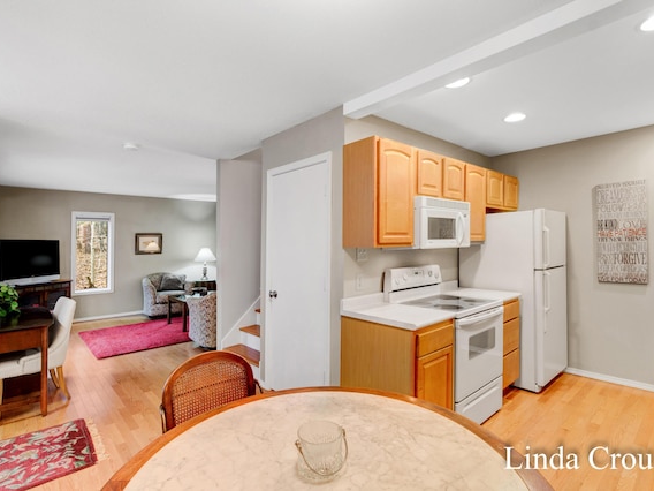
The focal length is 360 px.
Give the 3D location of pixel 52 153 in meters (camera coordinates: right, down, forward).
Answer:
(-2.94, -0.98, 3.72)

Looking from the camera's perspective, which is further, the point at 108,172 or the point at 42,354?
the point at 108,172

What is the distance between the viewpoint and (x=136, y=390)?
3330 millimetres

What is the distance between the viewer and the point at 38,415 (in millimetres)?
2818

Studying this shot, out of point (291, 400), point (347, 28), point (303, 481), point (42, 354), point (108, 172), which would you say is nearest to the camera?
point (303, 481)

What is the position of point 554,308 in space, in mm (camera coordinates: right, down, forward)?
(2127, 588, 3437)

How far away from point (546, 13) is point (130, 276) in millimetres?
7234

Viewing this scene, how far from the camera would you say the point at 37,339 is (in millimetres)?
2774

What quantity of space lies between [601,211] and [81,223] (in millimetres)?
7694

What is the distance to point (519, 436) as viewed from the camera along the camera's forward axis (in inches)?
100

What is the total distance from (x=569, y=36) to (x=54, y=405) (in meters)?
4.34

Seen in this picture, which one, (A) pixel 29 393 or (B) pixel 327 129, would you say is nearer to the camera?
(B) pixel 327 129

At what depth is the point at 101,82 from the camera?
212 cm

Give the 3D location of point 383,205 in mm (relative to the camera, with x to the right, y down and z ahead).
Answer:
(378, -267, 2412)

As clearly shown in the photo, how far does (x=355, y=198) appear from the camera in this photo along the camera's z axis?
98.0 inches

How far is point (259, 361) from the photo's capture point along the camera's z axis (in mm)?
3459

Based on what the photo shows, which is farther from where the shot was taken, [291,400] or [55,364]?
[55,364]

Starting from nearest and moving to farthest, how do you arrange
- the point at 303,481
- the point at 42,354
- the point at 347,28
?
the point at 303,481
the point at 347,28
the point at 42,354

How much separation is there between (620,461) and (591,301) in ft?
5.62

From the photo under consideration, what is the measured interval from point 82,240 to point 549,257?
722 cm

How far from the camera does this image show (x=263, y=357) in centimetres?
328

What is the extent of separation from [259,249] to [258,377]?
1498mm

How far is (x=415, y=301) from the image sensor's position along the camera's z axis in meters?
2.97
